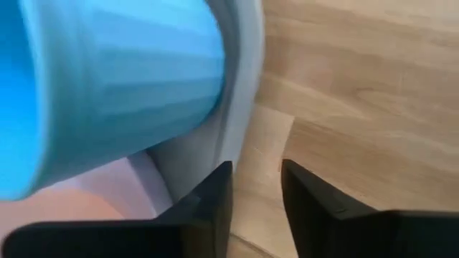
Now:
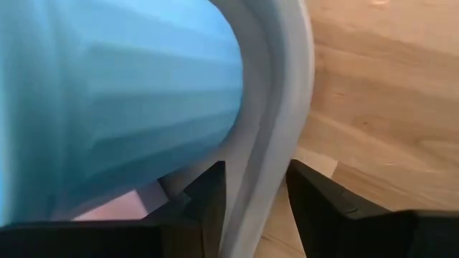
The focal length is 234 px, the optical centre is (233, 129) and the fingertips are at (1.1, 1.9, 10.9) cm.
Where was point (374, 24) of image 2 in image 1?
out of view
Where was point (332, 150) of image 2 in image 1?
[290, 107]
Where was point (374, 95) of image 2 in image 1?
[319, 56]
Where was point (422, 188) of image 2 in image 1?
[360, 133]
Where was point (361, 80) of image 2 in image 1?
[307, 44]
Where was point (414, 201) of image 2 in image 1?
[356, 145]
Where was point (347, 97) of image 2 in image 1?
[298, 60]
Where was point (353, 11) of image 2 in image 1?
out of view
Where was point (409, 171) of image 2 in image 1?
[350, 119]
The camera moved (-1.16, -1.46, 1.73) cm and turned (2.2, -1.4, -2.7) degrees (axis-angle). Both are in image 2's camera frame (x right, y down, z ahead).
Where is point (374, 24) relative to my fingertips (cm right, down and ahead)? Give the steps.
Match in image 1: out of view, so can't triangulate
Depth ≈ 8.9 cm
Right of the camera = (x - centre x) * depth / focal length = (374 - 233) * 8.9 / 234 = 5.4 cm
Down from the camera = (y - centre y) * depth / focal length = (24 - 129) * 8.9 / 234 = -4.0 cm
From the fingertips = (right, down, depth) - fingertips = (5.4, -4.0, 8.9) - (1.1, 1.9, 10.9) = (4.3, -5.9, -2.0) cm
Between the fingers? no
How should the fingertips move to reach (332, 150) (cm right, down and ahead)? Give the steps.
Match in image 1: (290, 107)
Lens distortion: small
With the camera's turn undone = (290, 107) rotated by (-2.2, 1.4, 2.7) degrees = (297, 119)
Shift in x = 297 - 332 = -35 px
Pixels from centre = 297 - 233 = 64 px
Depth = (focal length * move right - pixels from centre * move ahead) / shift = (234 * (-1.16) - 64 * 1.73) / (-35) = (-271.44 - 110.72) / (-35) = -382.16 / (-35) = 10.9 cm
Right of the camera = (x - centre x) * depth / focal length = (332 - 233) * 10.9 / 234 = 4.6 cm
Down from the camera = (y - centre y) * depth / focal length = (150 - 129) * 10.9 / 234 = 1.0 cm
From the fingertips = (right, down, depth) - fingertips = (4.6, 1.0, 10.9) - (1.1, 1.9, 10.9) = (3.5, -0.9, 0.0) cm
Between the fingers? maybe
